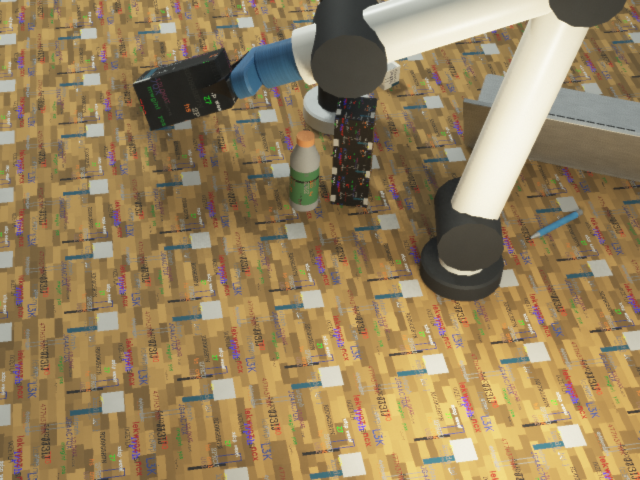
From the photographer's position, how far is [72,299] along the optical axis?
1.854 meters

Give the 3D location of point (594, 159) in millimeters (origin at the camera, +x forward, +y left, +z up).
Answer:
(2065, -487, 143)

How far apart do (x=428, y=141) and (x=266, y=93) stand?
0.336m

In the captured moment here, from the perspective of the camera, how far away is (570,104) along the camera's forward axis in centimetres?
225.7

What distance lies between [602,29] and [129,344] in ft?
4.201

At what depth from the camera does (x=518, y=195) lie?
2.074m

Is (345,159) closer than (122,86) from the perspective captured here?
Yes

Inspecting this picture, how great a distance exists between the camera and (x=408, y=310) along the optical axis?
1861mm

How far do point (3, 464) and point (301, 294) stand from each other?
0.534 meters

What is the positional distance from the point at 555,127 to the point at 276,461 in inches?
29.66

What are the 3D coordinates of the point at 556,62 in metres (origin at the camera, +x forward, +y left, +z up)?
(1.589, -0.323, 0.242)

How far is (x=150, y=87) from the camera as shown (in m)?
1.658

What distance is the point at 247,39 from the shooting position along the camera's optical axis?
240.5 cm

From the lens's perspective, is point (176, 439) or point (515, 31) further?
point (515, 31)

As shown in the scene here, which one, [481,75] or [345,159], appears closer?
[345,159]

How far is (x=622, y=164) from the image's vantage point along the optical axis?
2053 mm

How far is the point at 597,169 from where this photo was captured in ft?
6.926

